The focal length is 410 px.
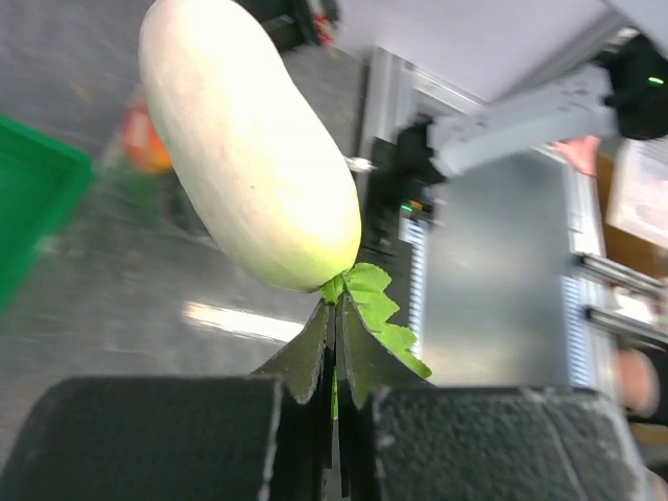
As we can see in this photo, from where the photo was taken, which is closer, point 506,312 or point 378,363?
point 378,363

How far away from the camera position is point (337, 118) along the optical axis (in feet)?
2.21

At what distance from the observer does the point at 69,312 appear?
1.395ft

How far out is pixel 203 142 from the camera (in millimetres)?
129

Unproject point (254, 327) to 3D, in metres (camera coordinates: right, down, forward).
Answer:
(-0.107, 0.093, 0.508)

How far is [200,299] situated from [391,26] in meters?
0.57

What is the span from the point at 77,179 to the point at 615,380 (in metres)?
0.95

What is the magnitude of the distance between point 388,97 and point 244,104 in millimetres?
660

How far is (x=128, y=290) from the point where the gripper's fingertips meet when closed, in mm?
388

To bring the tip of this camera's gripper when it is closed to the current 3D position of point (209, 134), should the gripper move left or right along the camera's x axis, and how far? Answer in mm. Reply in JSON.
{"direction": "left", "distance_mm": 39}

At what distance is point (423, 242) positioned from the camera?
67.1 centimetres

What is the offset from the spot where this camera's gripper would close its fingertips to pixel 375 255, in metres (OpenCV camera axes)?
(0.055, -0.014, 0.467)

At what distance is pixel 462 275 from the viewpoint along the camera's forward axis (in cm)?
69.2

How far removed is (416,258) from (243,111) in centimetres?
55.1

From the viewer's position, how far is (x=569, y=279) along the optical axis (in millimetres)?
817

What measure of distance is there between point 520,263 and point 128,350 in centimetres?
66.0

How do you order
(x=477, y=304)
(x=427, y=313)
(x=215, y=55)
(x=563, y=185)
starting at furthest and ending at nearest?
(x=563, y=185) > (x=477, y=304) > (x=427, y=313) > (x=215, y=55)

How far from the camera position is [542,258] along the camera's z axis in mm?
799

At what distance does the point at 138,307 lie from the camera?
1.496ft

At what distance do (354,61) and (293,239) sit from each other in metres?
0.69

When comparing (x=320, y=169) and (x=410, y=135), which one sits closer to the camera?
(x=320, y=169)

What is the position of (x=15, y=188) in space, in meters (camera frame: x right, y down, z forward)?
(-0.348, -0.068, 0.433)

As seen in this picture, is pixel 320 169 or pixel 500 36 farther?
pixel 500 36

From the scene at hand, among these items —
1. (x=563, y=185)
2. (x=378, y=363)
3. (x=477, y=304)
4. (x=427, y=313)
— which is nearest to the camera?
(x=378, y=363)

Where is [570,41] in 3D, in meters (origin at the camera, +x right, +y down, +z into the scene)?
(0.407, -0.373, 0.715)

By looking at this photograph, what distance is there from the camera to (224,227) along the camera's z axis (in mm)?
136

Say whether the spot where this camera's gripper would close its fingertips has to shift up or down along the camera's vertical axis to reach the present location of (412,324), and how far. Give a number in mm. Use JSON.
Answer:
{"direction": "down", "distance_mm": 89}
